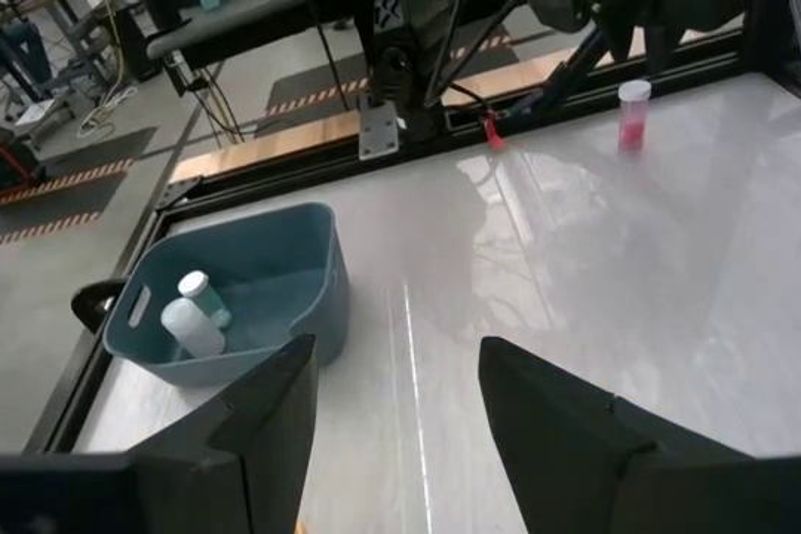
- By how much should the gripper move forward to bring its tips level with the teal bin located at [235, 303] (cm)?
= 36.4
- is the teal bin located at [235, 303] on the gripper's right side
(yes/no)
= No
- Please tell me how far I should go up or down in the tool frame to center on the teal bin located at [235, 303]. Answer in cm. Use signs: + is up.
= -14.7
